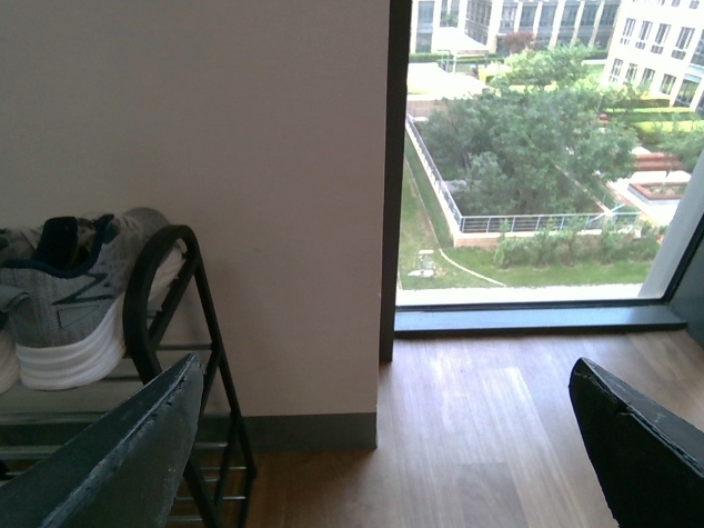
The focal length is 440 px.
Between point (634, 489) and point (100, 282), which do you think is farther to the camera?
point (100, 282)

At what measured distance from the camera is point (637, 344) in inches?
44.38

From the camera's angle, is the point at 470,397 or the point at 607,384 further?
the point at 470,397

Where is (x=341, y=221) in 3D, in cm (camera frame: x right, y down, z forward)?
(-1.4, -5.5, 57.5)

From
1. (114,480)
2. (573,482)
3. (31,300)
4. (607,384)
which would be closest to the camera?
(114,480)

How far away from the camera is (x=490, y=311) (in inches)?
47.29

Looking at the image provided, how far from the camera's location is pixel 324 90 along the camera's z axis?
483 mm

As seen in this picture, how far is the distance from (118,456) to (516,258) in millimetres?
1149

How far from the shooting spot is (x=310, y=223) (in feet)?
1.882

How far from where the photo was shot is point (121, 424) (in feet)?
0.241

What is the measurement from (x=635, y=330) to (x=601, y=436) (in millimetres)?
1301

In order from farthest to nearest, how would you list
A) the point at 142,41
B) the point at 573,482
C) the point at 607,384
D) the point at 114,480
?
the point at 573,482 > the point at 142,41 > the point at 607,384 > the point at 114,480

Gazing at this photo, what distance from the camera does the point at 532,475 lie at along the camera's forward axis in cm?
82.7

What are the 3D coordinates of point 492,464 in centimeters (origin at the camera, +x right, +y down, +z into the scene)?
(27.3, 38.8, 84.9)

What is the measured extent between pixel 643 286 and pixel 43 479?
140.9 centimetres

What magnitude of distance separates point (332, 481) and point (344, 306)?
38.7cm

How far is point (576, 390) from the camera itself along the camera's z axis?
0.098 metres

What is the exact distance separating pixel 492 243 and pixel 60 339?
3.104ft

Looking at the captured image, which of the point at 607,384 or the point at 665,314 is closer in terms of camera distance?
the point at 607,384

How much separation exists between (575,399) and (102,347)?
37.4cm

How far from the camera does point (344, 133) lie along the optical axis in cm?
51.2

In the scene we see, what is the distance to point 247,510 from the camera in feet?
2.513

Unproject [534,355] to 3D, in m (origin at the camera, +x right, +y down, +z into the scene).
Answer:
(0.454, 0.227, 1.094)
